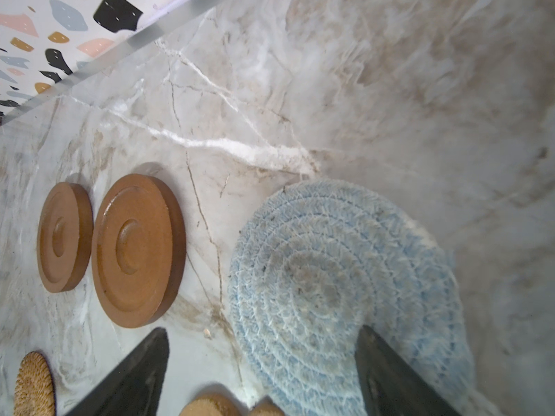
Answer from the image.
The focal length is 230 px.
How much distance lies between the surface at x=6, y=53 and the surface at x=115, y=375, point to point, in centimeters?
About 45 cm apart.
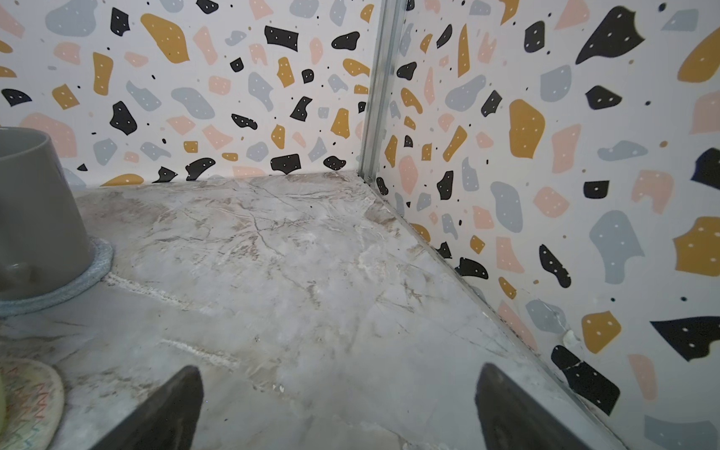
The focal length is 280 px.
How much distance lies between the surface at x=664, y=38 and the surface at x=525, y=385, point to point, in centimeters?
About 27 cm apart.
